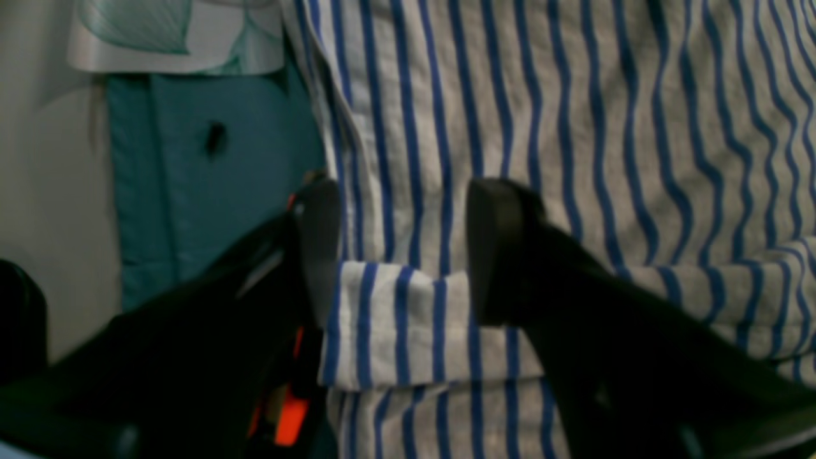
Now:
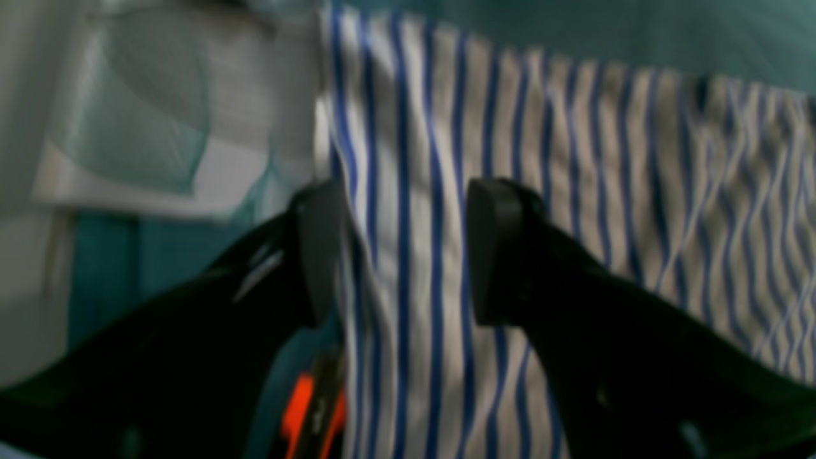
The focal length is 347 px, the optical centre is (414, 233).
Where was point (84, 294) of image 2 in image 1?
[119, 142]
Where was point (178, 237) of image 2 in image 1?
[181, 90]
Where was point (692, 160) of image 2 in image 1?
out of view
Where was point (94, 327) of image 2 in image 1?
[130, 167]
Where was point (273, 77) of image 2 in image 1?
out of view
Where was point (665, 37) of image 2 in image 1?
out of view
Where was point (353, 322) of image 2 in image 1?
[330, 146]
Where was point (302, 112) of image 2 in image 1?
out of view
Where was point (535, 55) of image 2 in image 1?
out of view
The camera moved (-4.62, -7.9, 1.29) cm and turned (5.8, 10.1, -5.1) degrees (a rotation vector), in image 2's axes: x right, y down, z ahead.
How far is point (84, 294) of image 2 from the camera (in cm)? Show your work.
In image 1: (119, 142)
Lens distortion: small
With the camera's turn undone = (119, 142) rotated by (-5.8, -10.1, 5.1) degrees = (15, 133)
Parallax in y = 133 - 294 = -161 px
Pixels from centre = 133 - 233 = -100 px
Depth = (focal length * move down - pixels from centre * move ahead) / parallax = (347 * (-7.9) - (-100) * 1.29) / (-161) = (-2741.3 - (-129)) / (-161) = -2612.3 / (-161) = 16.2 cm
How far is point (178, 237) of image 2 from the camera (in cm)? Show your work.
In image 1: (181, 90)
Lens distortion: small
With the camera's turn undone = (181, 90) rotated by (-5.8, -10.1, 5.1) degrees = (107, 88)
Parallax in y = 88 - 237 = -149 px
Pixels from centre = 88 - 233 = -145 px
Depth = (focal length * move down - pixels from centre * move ahead) / parallax = (347 * (-7.9) - (-145) * 1.29) / (-149) = (-2741.3 - (-187.05)) / (-149) = -2554.25 / (-149) = 17.1 cm
